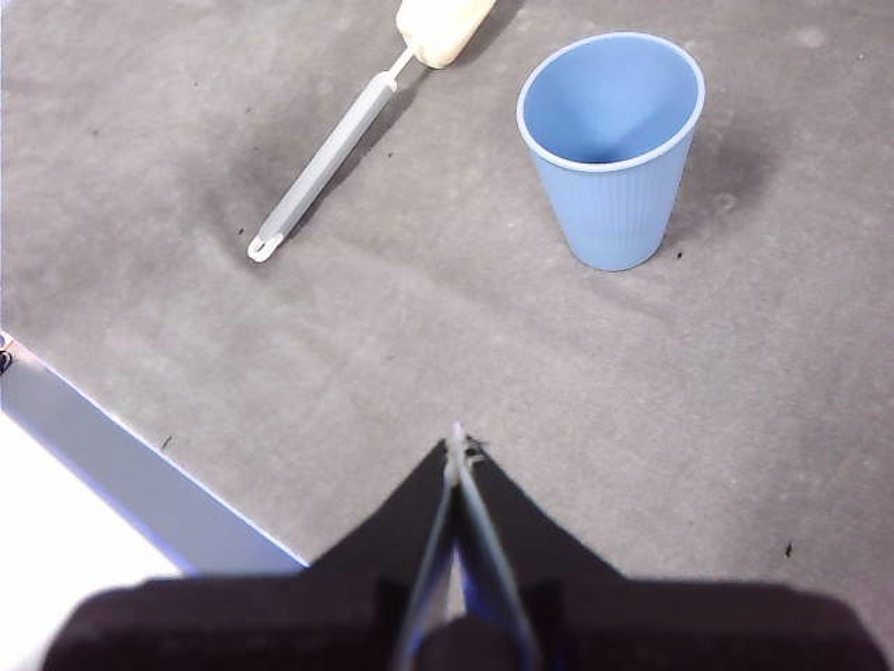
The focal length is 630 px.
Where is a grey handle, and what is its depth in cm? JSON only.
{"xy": [380, 90], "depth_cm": 45.5}
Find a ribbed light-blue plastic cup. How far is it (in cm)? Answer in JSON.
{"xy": [609, 108], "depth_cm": 32.9}
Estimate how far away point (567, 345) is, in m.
0.35
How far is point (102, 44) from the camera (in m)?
0.60
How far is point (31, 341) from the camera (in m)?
0.45
